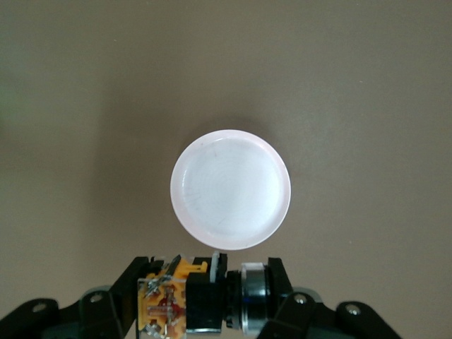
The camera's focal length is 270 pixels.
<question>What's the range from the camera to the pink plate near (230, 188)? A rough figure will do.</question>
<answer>432 mm</answer>
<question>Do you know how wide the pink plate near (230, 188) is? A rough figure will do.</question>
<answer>186 mm</answer>
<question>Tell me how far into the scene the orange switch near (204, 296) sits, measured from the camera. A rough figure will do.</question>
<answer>131 mm</answer>
